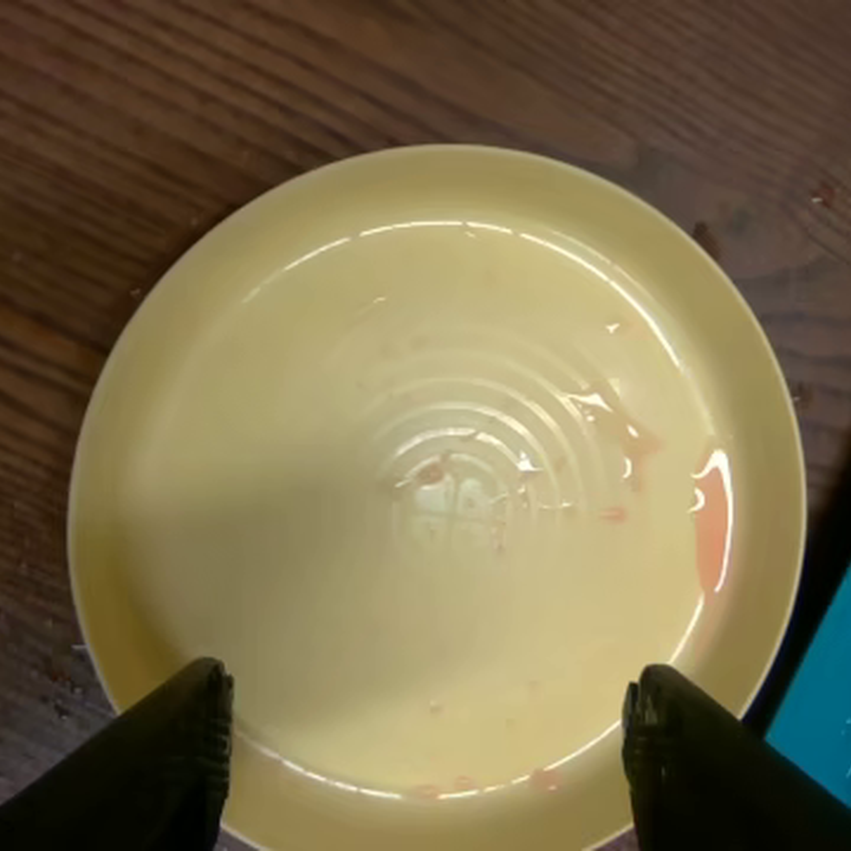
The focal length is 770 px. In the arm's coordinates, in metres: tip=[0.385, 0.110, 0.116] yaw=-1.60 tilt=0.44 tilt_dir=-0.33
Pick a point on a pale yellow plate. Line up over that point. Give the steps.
Pale yellow plate: pixel (438, 471)
Where the gripper would land: (369, 534)
Offset right in the image ≈ 0.018 m
Offset up in the image ≈ 0.018 m
Image right, in the arm's axes = (cos(yaw), sin(yaw)) = (cos(-1.60), sin(-1.60)) = (-0.029, -1.000)
Image up, in the arm's axes = (-sin(yaw), cos(yaw)) = (1.000, -0.029)
Move = offset right × image right + offset up × image up = 0.018 × (-0.029, -1.000) + 0.018 × (1.000, -0.029) = (0.017, -0.019) m
New position = tip + move = (0.385, 0.110) + (0.017, -0.019) = (0.402, 0.091) m
Length of the move = √(0.017² + (-0.019)²) = 0.025 m
Lined up before the move (within 0.02 m)? 0.025 ≥ 0.02, so no
